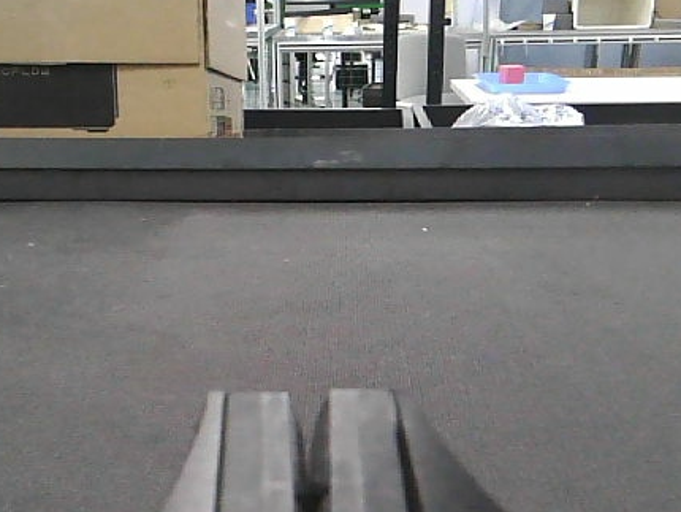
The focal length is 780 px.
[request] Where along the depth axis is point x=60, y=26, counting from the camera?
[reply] 90.0 cm.
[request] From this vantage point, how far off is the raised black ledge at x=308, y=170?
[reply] 91.6 cm.
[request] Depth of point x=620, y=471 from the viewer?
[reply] 41.3 cm.
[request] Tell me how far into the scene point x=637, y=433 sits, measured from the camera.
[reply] 44.7 cm.
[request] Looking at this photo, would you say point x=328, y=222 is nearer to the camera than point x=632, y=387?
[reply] No.
